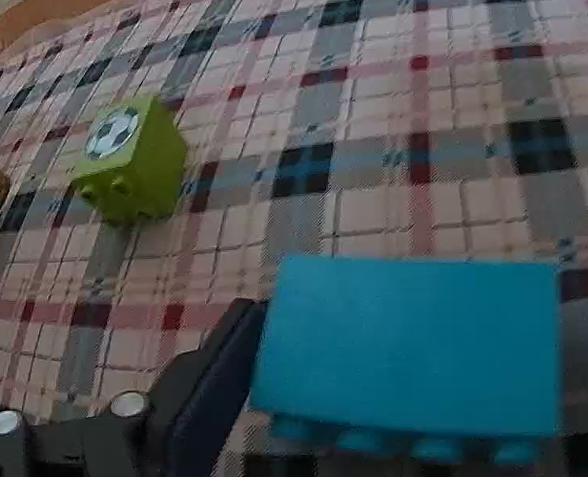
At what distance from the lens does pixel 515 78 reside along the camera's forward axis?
0.17 m

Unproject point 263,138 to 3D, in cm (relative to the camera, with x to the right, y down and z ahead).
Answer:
(-1.3, -3.9, 19.1)

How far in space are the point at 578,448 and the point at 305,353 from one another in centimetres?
6.9

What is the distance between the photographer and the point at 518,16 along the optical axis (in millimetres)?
185

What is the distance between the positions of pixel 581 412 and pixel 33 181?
26.7 cm

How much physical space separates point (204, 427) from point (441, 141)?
0.12 metres

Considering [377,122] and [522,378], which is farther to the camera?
[377,122]

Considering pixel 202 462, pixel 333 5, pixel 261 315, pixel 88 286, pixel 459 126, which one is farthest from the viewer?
pixel 333 5

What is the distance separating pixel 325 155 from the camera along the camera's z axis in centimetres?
17.5

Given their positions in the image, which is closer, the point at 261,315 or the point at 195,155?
the point at 261,315

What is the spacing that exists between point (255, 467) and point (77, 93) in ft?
0.82

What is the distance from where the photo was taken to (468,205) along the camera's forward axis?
143 millimetres

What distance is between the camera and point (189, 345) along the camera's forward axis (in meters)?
0.15

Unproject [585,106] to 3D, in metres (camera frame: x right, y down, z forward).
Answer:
(0.104, -0.047, 0.147)

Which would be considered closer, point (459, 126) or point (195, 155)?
point (459, 126)

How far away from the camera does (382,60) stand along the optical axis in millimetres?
196

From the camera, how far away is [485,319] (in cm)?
9.2

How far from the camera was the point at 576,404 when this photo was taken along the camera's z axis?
3.97 inches

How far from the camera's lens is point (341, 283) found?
0.11 m

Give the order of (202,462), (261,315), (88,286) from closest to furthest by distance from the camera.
(202,462), (261,315), (88,286)

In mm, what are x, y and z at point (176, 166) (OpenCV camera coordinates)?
(-48, -27, 190)

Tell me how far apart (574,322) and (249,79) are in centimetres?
17.3

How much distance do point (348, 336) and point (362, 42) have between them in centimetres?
15.4
